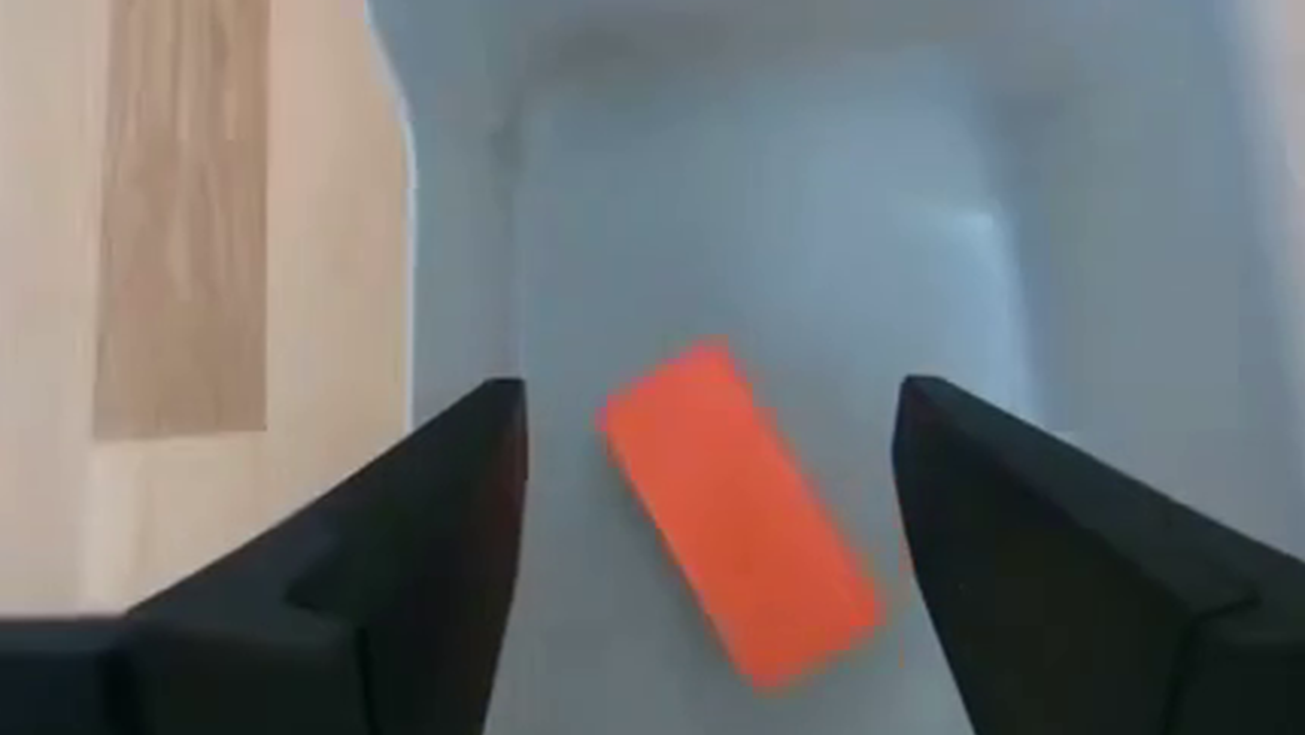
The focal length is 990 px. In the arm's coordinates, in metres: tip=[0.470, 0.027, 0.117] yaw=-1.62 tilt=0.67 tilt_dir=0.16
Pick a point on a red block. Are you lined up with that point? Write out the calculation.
Red block: at (745, 508)
Spot straight below the gripper: (742, 472)
Error right in the picture ≈ 0.000 m
Error up in the picture ≈ -0.006 m
Picture right, in the arm's axes = (cos(yaw), sin(yaw)) = (cos(-1.62), sin(-1.62)) = (-0.049, -0.999)
Picture up, in the arm's axes = (-sin(yaw), cos(yaw)) = (0.999, -0.049)
Move = error right × picture right + error up × picture up = 0.000 × (-0.049, -0.999) + (-0.006) × (0.999, -0.049) = (-0.006, 0.000) m
New position = tip + move = (0.470, 0.027) + (-0.006, 0.000) = (0.464, 0.027) m
Length of the move = √((-0.006)² + 0.000²) = 0.006 m
Lined up (within 0.02 m)? 0.006 < 0.02, so yes
